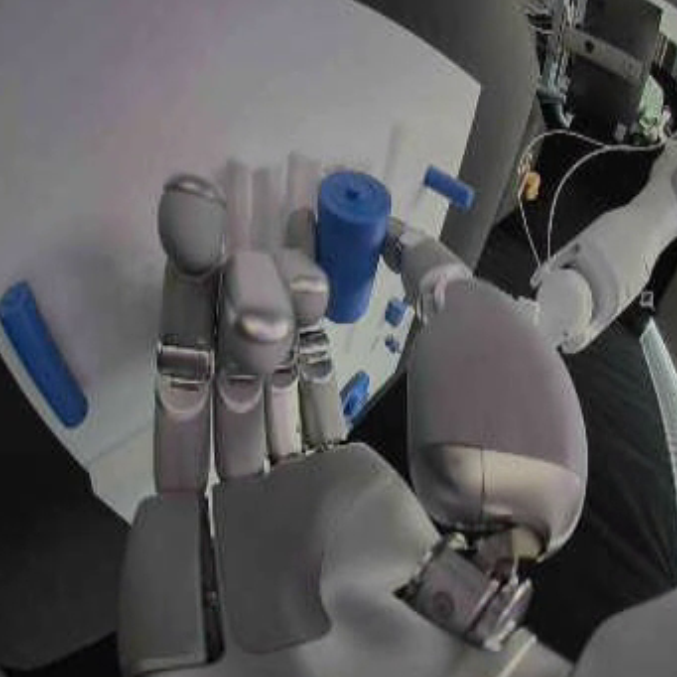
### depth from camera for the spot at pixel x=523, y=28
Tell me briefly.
It's 8.8 inches away.

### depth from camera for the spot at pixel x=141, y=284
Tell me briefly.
It's 3.7 inches away.

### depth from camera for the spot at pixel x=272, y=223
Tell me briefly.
It's 5.1 inches away.

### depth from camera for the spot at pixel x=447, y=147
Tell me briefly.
It's 8.7 inches away.

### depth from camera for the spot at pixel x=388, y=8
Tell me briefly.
It's 4.0 inches away.

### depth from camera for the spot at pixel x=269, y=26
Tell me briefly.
It's 2.9 inches away.

